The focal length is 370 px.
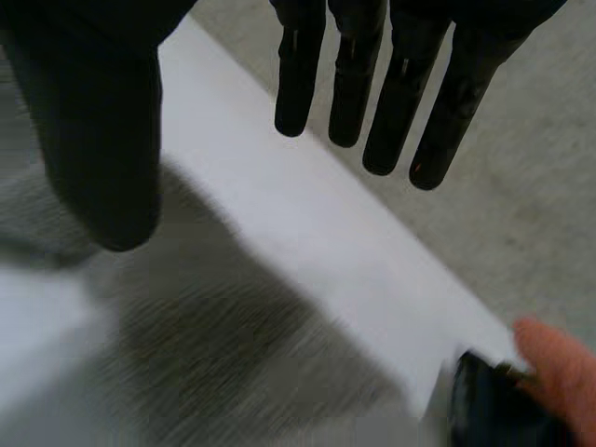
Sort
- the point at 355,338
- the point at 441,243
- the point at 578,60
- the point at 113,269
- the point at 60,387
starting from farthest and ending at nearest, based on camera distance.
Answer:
the point at 441,243 → the point at 578,60 → the point at 355,338 → the point at 113,269 → the point at 60,387

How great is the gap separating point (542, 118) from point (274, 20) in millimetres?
482

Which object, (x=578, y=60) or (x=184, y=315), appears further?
(x=578, y=60)

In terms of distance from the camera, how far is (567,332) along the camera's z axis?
57.7 cm

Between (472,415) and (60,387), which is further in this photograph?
(472,415)

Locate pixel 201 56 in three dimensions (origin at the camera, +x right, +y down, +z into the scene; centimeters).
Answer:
(-16.1, -28.5, 63.3)

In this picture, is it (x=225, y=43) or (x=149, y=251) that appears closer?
(x=149, y=251)

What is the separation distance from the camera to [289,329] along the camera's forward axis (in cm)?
30.1

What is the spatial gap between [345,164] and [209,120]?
11.43 inches

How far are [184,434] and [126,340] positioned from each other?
0.063 m

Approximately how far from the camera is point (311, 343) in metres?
0.305

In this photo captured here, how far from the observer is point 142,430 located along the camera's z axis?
0.620 ft

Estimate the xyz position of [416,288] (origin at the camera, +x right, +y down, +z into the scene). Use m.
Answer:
(0.168, 0.093, 0.505)

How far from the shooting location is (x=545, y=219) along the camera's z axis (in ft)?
1.822

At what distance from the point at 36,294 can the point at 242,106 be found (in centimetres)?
44.3

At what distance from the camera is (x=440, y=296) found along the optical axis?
0.536m

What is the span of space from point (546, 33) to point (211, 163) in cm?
49.1

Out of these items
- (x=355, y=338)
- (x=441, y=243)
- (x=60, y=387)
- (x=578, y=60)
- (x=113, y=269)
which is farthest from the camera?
(x=441, y=243)

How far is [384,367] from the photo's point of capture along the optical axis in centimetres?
34.1

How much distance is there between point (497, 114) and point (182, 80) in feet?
1.533

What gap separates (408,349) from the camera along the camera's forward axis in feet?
1.262

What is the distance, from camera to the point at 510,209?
57.4 centimetres

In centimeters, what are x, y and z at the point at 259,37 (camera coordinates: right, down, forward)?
(-6.8, -35.1, 70.2)
